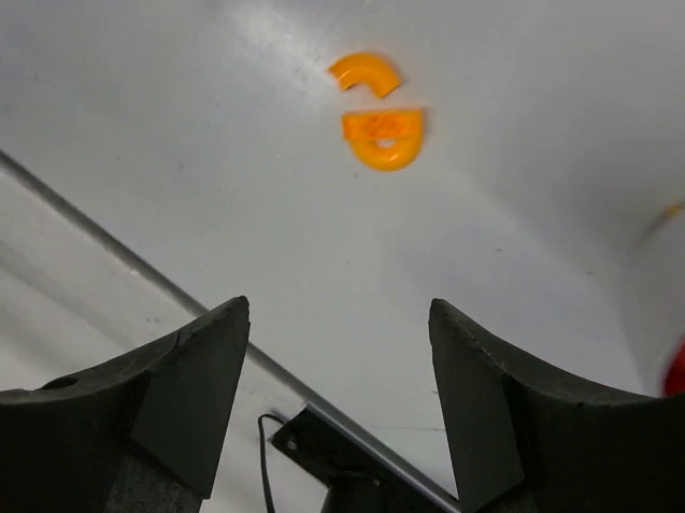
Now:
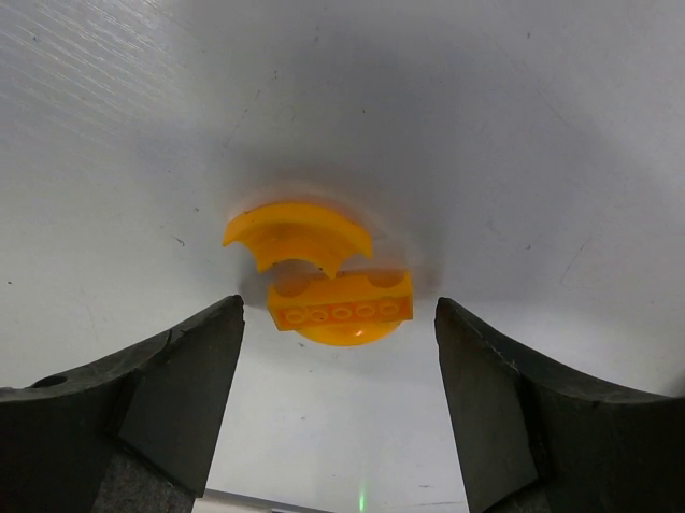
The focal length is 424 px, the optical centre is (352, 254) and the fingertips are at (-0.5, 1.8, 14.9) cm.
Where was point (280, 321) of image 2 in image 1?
[344, 131]
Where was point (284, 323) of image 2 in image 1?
[346, 134]
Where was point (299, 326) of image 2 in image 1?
[354, 138]
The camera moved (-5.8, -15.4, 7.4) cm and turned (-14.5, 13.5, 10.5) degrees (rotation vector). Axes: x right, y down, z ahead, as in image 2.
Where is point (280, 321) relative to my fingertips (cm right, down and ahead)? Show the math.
In image 1: (344, 131)
Lens distortion: small
Without the rotation = (344, 131) rotated by (14.5, -13.5, -10.5) degrees = (197, 9)
Disparity in y = 9 - 321 = -312 px
Pixels from centre = 9 - 254 = -245 px
Depth = (focal length * move down - pixels from centre * move ahead) / disparity = (424 * (-15.4) - (-245) * 7.4) / (-312) = (-6529.6 - (-1813)) / (-312) = -4716.6 / (-312) = 15.1 cm
Right of the camera = (x - centre x) * depth / focal length = (280 - 352) * 15.1 / 424 = -2.6 cm
Down from the camera = (y - centre y) * depth / focal length = (321 - 254) * 15.1 / 424 = 2.4 cm
From the fingertips = (right, down, depth) - fingertips = (-2.6, 2.4, 15.1) - (-0.5, 1.8, 14.9) = (-2.1, 0.6, 0.2) cm
Between the fingers? maybe
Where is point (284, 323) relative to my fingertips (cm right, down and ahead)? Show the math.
In image 1: (346, 134)
Lens distortion: small
Without the rotation = (346, 134) rotated by (14.5, -13.5, -10.5) degrees = (200, 12)
Disparity in y = 12 - 323 = -311 px
Pixels from centre = 12 - 254 = -242 px
Depth = (focal length * move down - pixels from centre * move ahead) / disparity = (424 * (-15.4) - (-242) * 7.4) / (-311) = (-6529.6 - (-1790.8)) / (-311) = -4738.8 / (-311) = 15.2 cm
Right of the camera = (x - centre x) * depth / focal length = (284 - 352) * 15.2 / 424 = -2.4 cm
Down from the camera = (y - centre y) * depth / focal length = (323 - 254) * 15.2 / 424 = 2.5 cm
From the fingertips = (right, down, depth) - fingertips = (-2.4, 2.5, 15.2) - (-0.5, 1.8, 14.9) = (-1.9, 0.7, 0.3) cm
Between the fingers? yes
